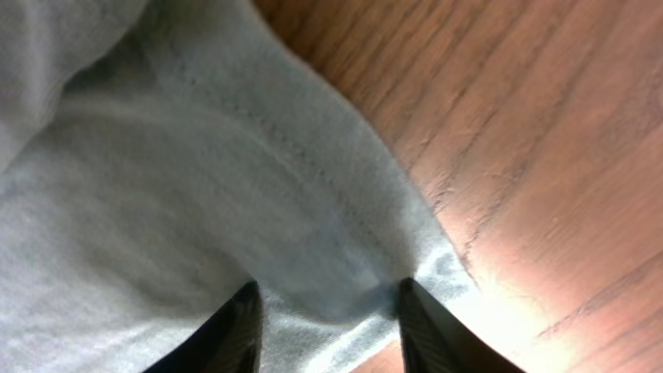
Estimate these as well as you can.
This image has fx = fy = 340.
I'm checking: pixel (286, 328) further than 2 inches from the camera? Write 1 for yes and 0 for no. 1
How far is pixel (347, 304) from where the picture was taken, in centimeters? 10.0
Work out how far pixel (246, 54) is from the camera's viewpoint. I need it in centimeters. 7.6
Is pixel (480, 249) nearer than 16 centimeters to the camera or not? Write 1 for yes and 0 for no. 1
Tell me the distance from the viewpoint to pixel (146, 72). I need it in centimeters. 7.5
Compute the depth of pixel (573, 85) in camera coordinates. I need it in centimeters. 8.7
